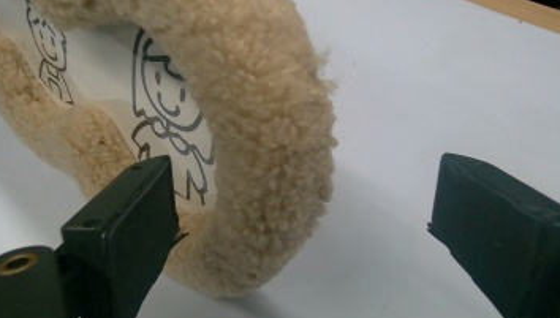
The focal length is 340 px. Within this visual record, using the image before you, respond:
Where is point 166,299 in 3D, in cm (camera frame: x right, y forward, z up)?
(-4.8, 14.4, -5.9)

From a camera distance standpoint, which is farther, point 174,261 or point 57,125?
point 57,125

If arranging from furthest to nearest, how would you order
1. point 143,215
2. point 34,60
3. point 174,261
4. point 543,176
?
point 543,176
point 34,60
point 174,261
point 143,215

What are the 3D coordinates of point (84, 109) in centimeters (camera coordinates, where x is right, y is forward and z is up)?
(-8.7, 15.0, 2.2)

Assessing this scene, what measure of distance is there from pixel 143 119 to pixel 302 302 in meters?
0.10

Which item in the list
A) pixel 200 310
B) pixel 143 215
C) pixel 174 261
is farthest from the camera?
pixel 200 310

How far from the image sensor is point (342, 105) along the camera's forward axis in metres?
0.23

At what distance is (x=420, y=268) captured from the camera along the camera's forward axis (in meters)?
0.16

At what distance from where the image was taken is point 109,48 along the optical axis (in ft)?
0.42

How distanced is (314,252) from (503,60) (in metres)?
0.23

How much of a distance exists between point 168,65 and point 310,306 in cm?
11.3

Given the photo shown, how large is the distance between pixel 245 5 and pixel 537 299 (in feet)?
0.28

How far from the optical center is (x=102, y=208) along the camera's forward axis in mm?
68

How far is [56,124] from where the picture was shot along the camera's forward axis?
152 millimetres

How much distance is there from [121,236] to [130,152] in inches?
3.63

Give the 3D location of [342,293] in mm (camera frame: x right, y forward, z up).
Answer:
(28, 153, -60)

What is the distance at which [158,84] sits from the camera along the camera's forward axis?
12.3cm

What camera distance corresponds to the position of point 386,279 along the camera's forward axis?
159 millimetres

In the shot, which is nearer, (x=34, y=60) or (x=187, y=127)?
(x=187, y=127)

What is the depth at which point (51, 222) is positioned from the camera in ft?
0.53

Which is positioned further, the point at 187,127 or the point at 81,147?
the point at 81,147

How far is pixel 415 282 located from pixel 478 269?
86 mm

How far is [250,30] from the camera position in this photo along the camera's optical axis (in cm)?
7.7
